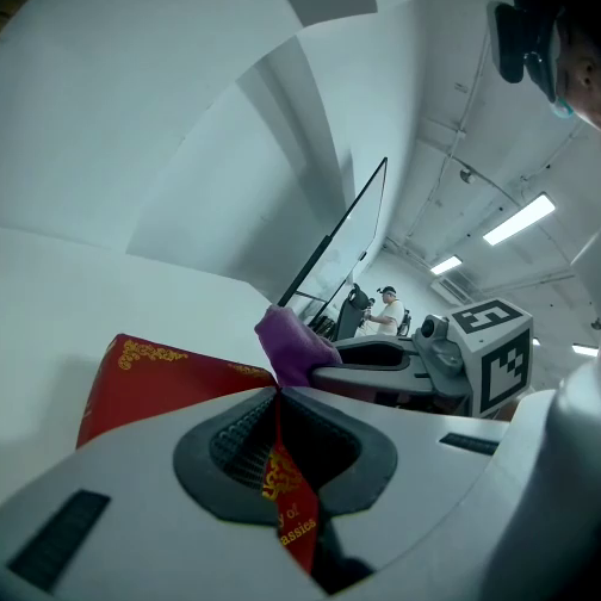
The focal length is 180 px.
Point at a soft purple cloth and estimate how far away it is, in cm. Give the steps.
Pixel: (292, 349)
Edges: (268, 309), (309, 369)
Size in pixels = √((309 - 268)² + (369 - 309)²) = 73 px
Actual size ≈ 6.5 cm
Distance = focal length · actual size / size in pixels = 180 · 6.5 / 73 = 16.0 cm
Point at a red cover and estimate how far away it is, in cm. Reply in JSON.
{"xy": [144, 378], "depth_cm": 10.5}
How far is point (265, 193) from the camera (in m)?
0.74
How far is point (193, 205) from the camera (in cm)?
55.1
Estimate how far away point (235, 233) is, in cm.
77.6
